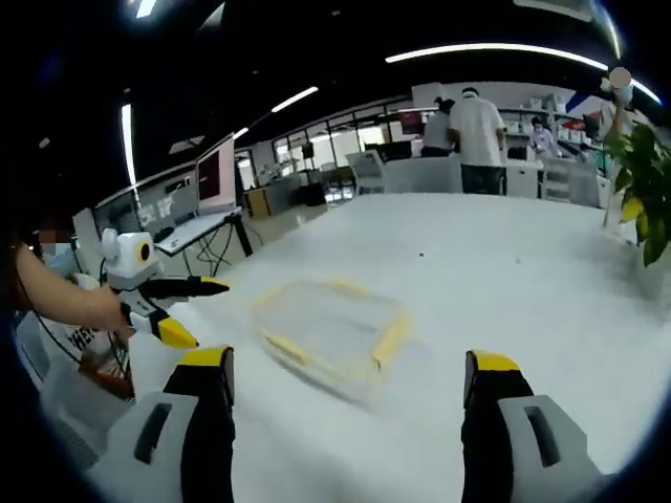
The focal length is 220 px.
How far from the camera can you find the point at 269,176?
5.18 m

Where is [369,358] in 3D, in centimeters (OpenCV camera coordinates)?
(3.1, 12.5, 24.8)

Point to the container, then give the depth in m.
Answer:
[327, 327], 0.316 m

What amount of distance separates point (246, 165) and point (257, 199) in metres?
1.41

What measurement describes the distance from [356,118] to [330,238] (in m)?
5.22

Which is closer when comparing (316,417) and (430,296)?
(316,417)

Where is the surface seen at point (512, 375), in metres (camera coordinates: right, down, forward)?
(0.069, 0.049, 0.061)

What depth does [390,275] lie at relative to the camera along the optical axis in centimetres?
40.7

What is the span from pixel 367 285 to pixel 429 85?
5.55 m

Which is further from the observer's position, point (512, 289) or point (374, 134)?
point (374, 134)

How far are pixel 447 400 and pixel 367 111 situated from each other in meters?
5.77

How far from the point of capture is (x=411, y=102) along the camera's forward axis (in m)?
4.18

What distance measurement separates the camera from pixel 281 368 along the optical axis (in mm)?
255

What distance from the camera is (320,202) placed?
15.738 feet

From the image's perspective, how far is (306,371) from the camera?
0.25m

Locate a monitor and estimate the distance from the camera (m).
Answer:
[216, 173], 0.645 m

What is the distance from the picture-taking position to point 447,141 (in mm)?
2143

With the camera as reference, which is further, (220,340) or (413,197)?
(413,197)

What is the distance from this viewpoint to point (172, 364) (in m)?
0.27
